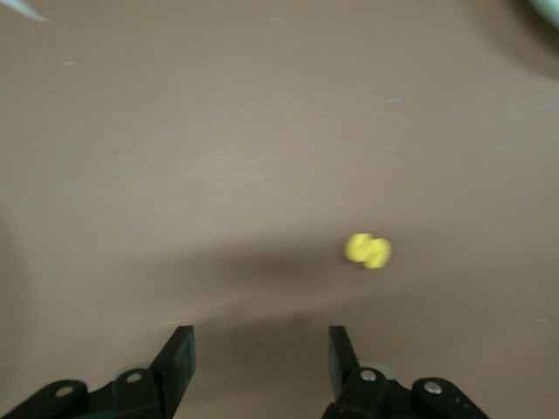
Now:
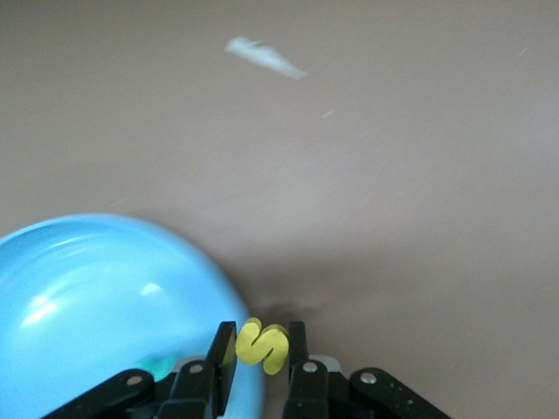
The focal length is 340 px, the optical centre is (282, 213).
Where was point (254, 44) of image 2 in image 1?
out of view
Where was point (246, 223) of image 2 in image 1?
out of view
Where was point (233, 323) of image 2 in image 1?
on the gripper
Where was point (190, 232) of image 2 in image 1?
out of view
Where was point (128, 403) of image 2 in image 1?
on the gripper
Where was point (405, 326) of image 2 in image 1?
[129, 285]
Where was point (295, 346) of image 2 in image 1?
on the gripper
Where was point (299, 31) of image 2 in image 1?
out of view
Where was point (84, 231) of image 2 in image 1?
out of view
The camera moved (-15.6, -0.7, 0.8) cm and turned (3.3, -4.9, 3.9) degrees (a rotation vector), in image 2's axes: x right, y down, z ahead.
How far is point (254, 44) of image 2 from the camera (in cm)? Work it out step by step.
Match in image 1: out of view, so can't triangulate
Estimated depth: about 22.9 cm
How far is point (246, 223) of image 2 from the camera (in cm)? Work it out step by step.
Match in image 1: out of view, so can't triangulate
Estimated depth: about 22.1 cm
